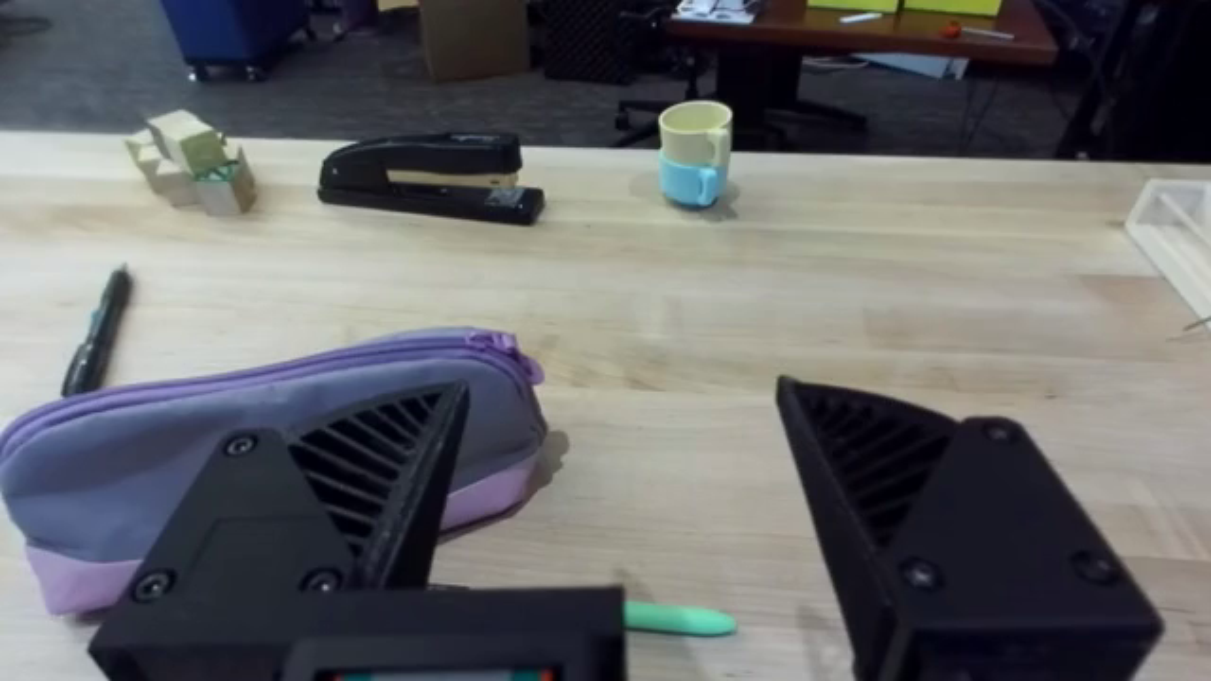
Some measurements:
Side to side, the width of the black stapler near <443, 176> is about 61 millimetres.
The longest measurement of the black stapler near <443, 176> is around 156 millimetres.
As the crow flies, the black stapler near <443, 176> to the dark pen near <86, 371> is 264 millimetres.
